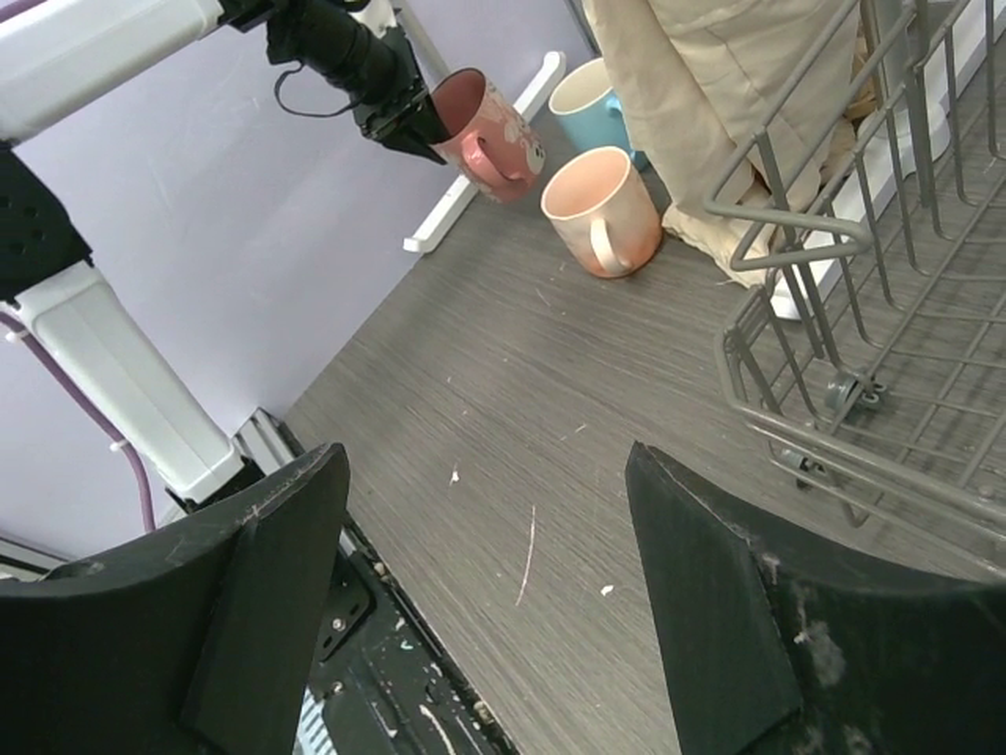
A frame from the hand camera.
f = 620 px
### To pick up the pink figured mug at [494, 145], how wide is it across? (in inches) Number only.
3.1

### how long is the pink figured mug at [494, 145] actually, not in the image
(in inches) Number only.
5.4

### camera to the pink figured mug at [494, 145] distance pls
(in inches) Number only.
23.6

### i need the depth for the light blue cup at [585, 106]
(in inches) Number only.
23.1

